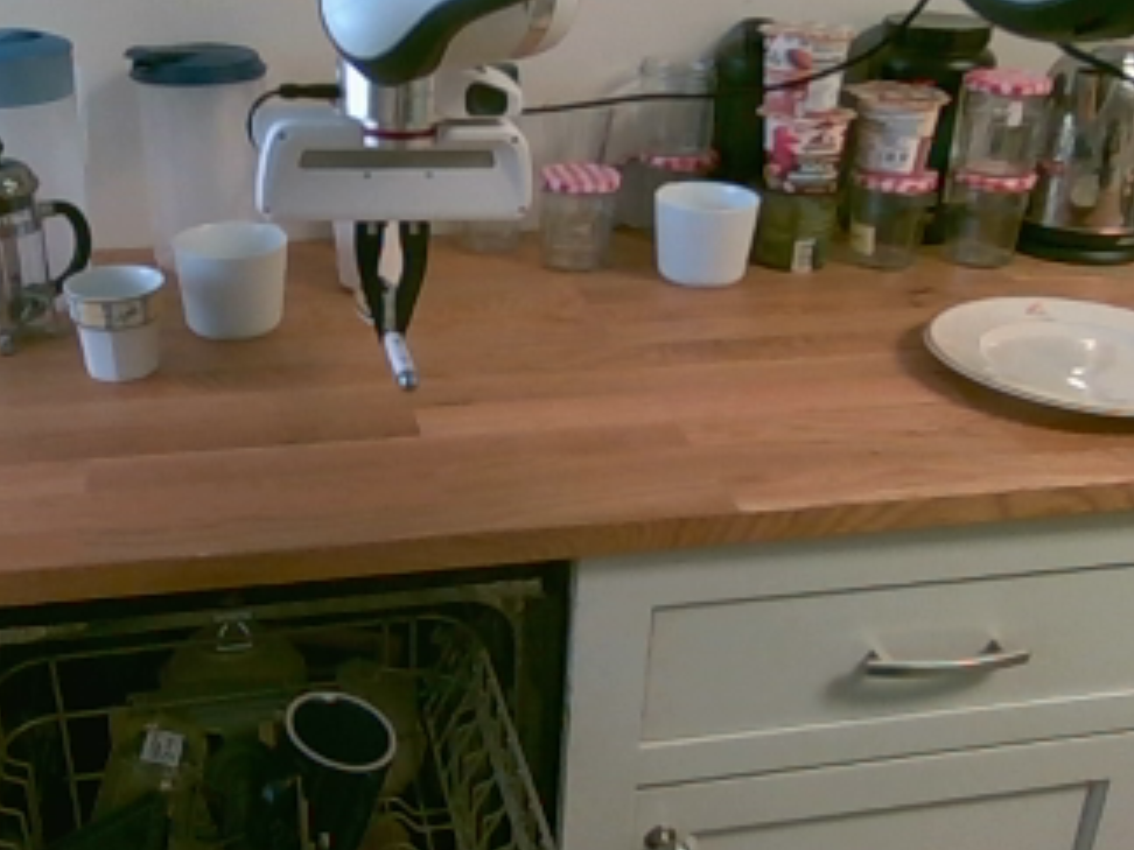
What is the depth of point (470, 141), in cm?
100.0
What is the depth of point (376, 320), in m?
1.06
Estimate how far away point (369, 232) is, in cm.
103.0
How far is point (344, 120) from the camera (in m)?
0.99
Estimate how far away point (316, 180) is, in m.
1.00
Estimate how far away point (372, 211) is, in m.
1.02
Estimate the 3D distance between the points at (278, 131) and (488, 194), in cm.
15.9
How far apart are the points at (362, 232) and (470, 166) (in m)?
0.09
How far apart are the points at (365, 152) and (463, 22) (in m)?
0.22
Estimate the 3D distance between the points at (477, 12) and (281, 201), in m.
0.27
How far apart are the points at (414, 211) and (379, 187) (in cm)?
3.2
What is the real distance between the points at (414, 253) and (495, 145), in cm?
10.1
